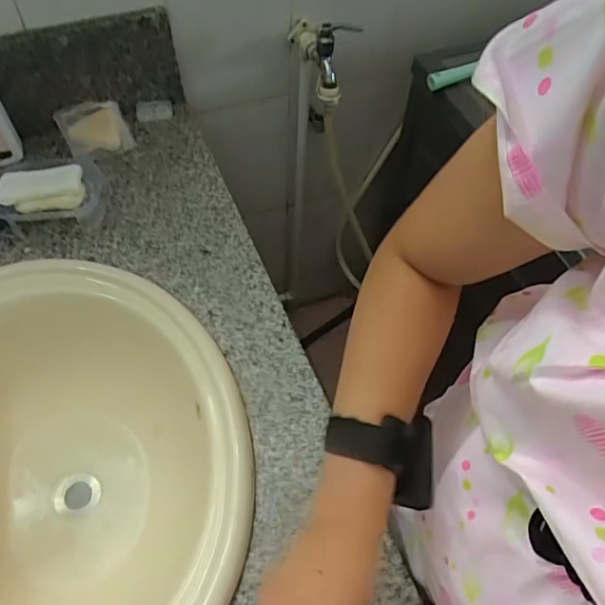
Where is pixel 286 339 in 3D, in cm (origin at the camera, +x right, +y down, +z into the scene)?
(-1.9, 4.5, 65.5)

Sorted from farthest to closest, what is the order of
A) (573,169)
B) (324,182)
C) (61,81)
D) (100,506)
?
(324,182) > (61,81) > (100,506) > (573,169)

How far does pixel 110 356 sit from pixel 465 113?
0.686 meters

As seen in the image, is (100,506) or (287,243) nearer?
(100,506)

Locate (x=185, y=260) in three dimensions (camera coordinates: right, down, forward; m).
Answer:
(-0.155, -0.056, 0.706)

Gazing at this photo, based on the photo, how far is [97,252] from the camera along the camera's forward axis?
0.713 meters

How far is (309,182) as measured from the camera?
114.9 centimetres

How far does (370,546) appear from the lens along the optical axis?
35.9 cm

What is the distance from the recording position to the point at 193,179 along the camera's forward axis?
2.587 feet

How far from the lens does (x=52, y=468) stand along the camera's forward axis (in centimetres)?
67.7

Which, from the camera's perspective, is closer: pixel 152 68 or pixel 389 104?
pixel 152 68

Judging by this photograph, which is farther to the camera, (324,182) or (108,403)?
(324,182)

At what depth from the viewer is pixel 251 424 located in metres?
0.599

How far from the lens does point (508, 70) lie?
0.256 m

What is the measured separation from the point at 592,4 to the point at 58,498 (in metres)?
0.725

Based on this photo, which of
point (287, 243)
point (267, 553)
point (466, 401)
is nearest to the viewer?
point (466, 401)

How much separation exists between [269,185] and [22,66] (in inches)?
20.31

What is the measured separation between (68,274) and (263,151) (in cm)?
50.3

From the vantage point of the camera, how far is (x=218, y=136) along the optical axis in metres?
1.010

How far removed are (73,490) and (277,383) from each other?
308 millimetres

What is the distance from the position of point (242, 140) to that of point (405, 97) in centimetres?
33.9

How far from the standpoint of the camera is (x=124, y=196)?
0.760 m

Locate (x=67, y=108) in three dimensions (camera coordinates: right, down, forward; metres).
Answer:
(-0.351, -0.289, 0.791)
